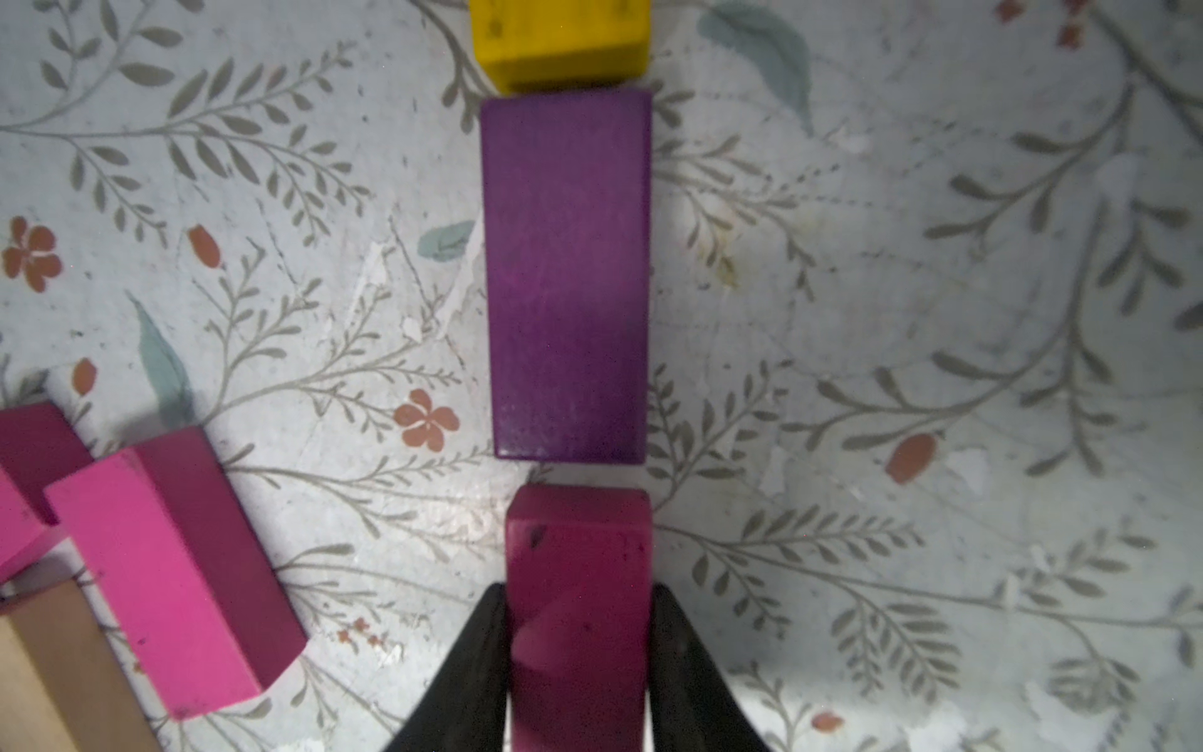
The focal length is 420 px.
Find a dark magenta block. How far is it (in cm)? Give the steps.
Pixel: (579, 554)
Edges: (509, 618), (650, 618)
Apparent size = 650 - 509 = 141 px
True size ~ 2.7 cm
Distance = focal length * true size / apparent size = 420 * 2.7 / 141 = 8.0 cm
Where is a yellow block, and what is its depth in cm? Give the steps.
Pixel: (562, 39)
Edges: (473, 47), (649, 47)
Apparent size = 649 - 473 = 176 px
True size ~ 2.8 cm
Distance = focal length * true size / apparent size = 420 * 2.8 / 176 = 6.7 cm
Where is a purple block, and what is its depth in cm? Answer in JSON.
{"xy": [565, 274], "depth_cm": 7.2}
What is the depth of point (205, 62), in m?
0.089
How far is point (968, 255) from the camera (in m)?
0.077
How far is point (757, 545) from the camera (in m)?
0.091
